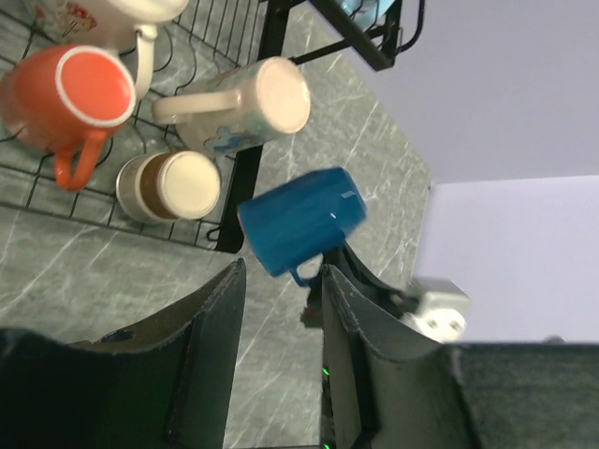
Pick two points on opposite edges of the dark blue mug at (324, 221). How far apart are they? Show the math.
Real size ≈ 11.2 cm
Endpoints: (254, 254), (364, 203)
Size in pixels = sqrt((364 - 254)^2 + (254 - 203)^2) = 121 px
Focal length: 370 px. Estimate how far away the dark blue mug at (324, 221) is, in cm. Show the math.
Distance from the camera = focal length * real size / size in pixels = 370 * 11.2 / 121 = 34.2 cm
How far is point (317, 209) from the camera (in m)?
0.336
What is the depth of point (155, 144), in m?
0.432
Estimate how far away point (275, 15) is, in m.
0.518
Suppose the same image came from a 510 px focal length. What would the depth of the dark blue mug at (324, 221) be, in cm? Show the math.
Distance from the camera = focal length * real size / size in pixels = 510 * 11.2 / 121 = 47.2 cm
